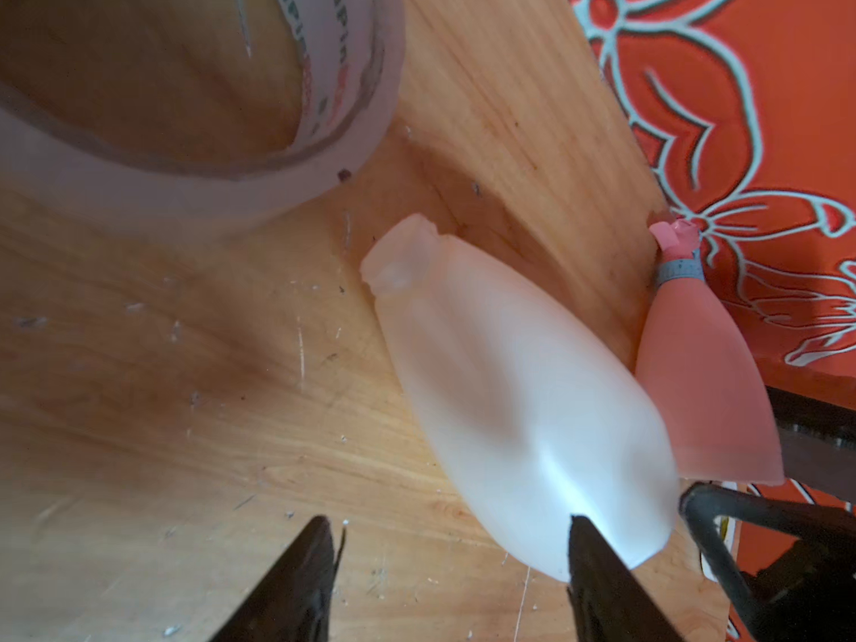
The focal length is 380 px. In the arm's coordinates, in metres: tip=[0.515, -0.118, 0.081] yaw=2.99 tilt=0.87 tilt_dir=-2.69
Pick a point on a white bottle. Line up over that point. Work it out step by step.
White bottle: at (541, 423)
Going straight down, the gripper lands at: (341, 465)
Error right in the image ≈ 0.036 m
Error up in the image ≈ 0.020 m
Image right, in the arm's axes = (cos(yaw), sin(yaw)) = (cos(2.99), sin(2.99)) = (-0.989, 0.151)
Image up, in the arm's axes = (-sin(yaw), cos(yaw)) = (-0.151, -0.989)
Move = error right × image right + error up × image up = 0.036 × (-0.989, 0.151) + 0.020 × (-0.151, -0.989) = (-0.039, -0.014) m
New position = tip + move = (0.515, -0.118) + (-0.039, -0.014) = (0.476, -0.132) m
Length of the move = √((-0.039)² + (-0.014)²) = 0.041 m
Lined up to begin with (within 0.02 m)? 0.041 ≥ 0.02, so no
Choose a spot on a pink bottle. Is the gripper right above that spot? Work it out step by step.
Pink bottle: at (700, 378)
Going straight down, the gripper lands at: (341, 465)
Error right in the image ≈ 0.216 m
Error up in the image ≈ 0.011 m
Image right, in the arm's axes = (cos(yaw), sin(yaw)) = (cos(2.99), sin(2.99)) = (-0.989, 0.151)
Image up, in the arm's axes = (-sin(yaw), cos(yaw)) = (-0.151, -0.989)
Move = error right × image right + error up × image up = 0.216 × (-0.989, 0.151) + 0.011 × (-0.151, -0.989) = (-0.215, 0.022) m
New position = tip + move = (0.515, -0.118) + (-0.215, 0.022) = (0.300, -0.096) m
Length of the move = √((-0.215)² + 0.022²) = 0.216 m
Lined up (within 0.02 m)? 0.216 ≥ 0.02, so no
